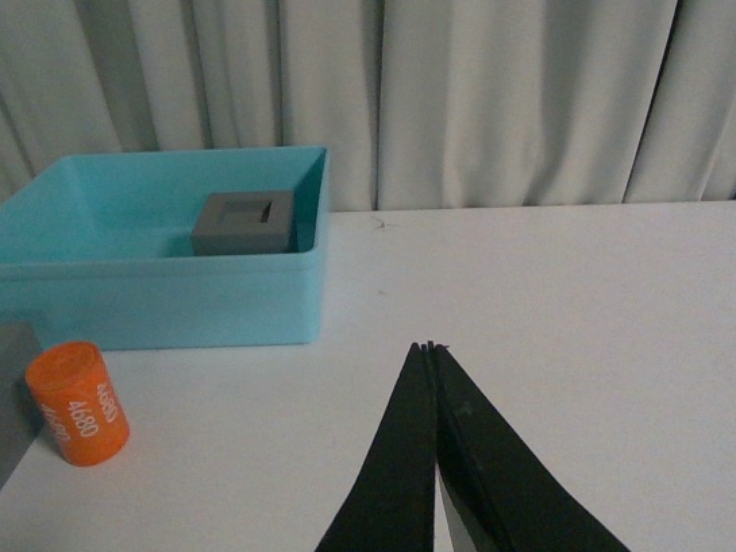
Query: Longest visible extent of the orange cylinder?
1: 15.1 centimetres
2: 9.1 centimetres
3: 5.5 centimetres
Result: 2
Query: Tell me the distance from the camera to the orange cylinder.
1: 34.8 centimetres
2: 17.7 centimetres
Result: 1
